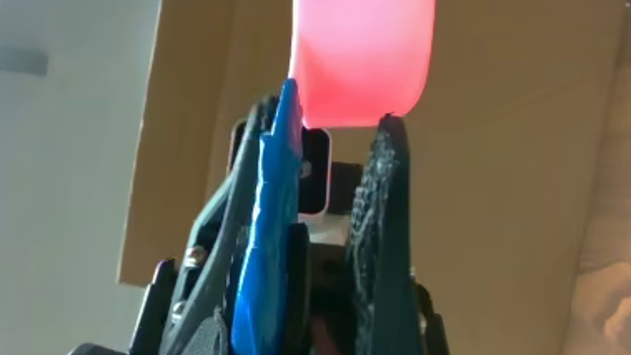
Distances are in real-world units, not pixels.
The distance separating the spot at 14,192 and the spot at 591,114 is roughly 2.29 m.
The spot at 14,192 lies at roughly 2.30 m from the camera.
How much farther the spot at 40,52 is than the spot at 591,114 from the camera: 1.38 m.
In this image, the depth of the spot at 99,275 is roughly 2.30 m.
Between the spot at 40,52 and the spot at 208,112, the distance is 1.72 m.
